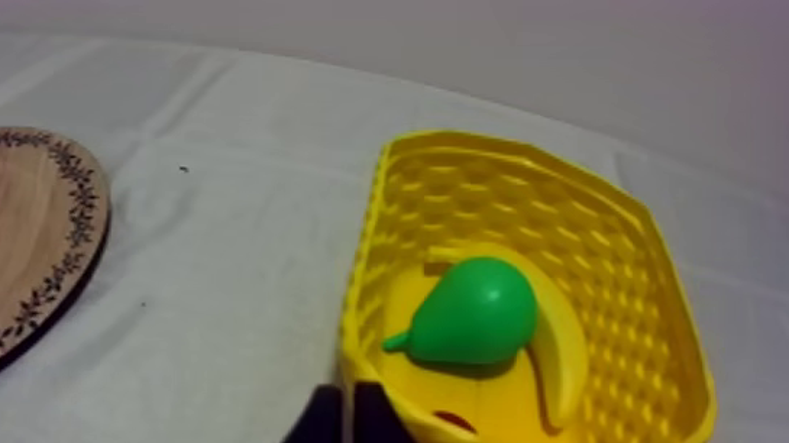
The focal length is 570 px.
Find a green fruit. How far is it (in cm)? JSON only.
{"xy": [474, 320], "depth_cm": 31.5}
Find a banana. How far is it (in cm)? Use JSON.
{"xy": [559, 348], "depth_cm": 32.9}
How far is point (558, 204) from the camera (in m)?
0.355
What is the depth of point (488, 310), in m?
0.314
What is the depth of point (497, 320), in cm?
31.4
